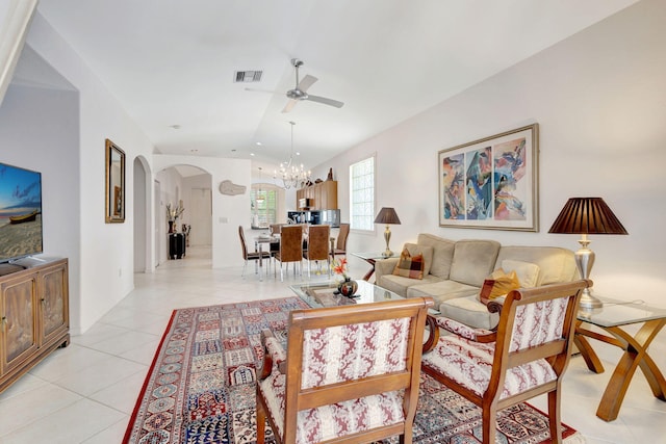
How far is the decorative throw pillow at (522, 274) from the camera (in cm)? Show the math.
Opposite edges: (500, 267), (539, 274)
Physical size: about 34.4 cm
Size in pixels = sqrt((539 - 500)^2 + (274 - 267)^2) = 40 px
Focal length: about 290 px
Depth = focal length * physical size / size in pixels = 290 * 34.4 / 40 = 249.4 cm
